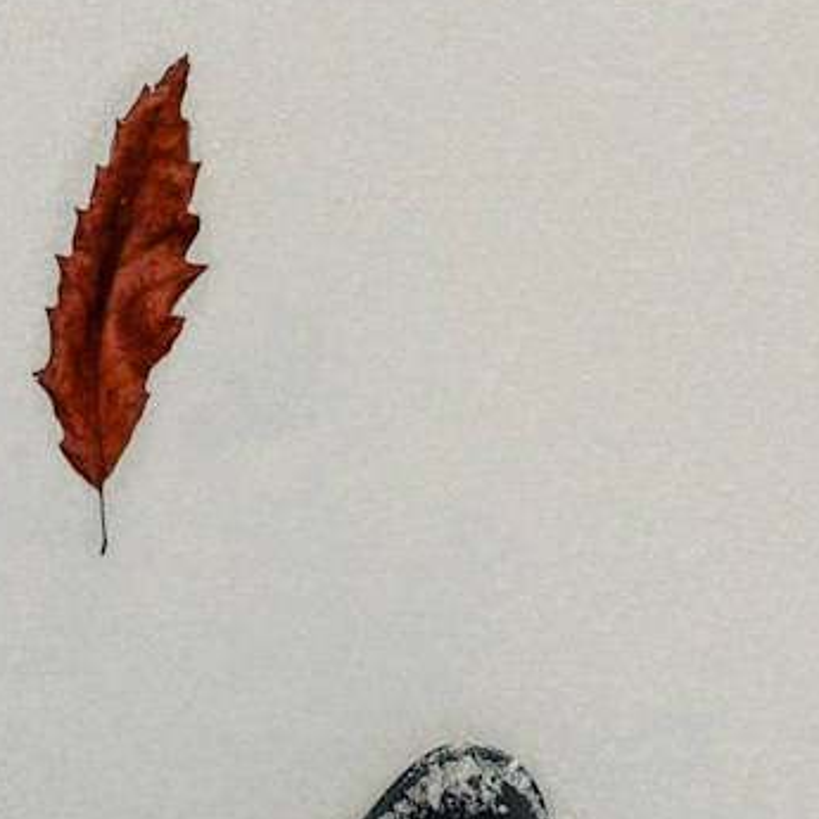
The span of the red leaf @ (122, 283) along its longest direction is 13.4 cm.
